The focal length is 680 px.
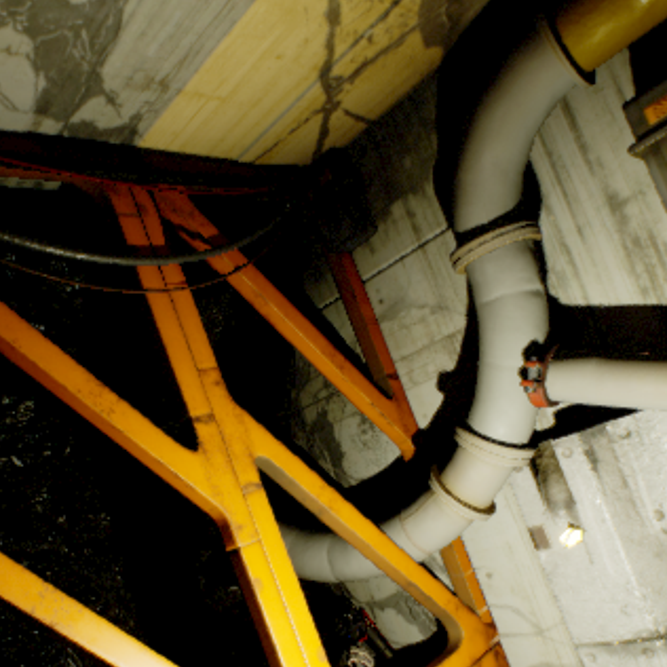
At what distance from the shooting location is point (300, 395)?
7251 mm

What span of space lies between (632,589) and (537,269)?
2.42 m

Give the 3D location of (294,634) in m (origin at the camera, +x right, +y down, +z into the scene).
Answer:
(-0.27, 2.05, 4.30)

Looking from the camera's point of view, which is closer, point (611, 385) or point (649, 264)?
point (611, 385)

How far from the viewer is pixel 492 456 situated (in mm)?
5136

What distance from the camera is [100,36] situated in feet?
13.4

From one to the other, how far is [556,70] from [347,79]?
152cm

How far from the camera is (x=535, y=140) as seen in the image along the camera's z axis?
18.7 feet

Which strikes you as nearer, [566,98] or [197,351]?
[197,351]

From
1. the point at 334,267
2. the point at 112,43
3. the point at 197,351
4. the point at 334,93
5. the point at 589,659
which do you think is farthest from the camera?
the point at 334,267

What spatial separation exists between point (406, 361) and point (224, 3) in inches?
130

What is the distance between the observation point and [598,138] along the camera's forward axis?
5.42m

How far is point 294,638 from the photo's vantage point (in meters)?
4.29

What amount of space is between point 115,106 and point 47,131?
477mm

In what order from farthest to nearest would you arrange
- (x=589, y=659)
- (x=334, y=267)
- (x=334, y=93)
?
(x=334, y=267), (x=334, y=93), (x=589, y=659)

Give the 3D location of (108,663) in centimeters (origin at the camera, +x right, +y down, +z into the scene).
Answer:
(-123, 181, 332)

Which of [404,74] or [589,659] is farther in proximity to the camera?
[404,74]

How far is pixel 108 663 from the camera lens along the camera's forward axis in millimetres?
3320

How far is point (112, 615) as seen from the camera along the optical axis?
5.07 m

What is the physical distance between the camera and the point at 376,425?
6.19m

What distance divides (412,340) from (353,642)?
274 centimetres

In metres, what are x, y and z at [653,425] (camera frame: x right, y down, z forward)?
(2.18, 0.69, 4.94)

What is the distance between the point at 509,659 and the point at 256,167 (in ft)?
16.3
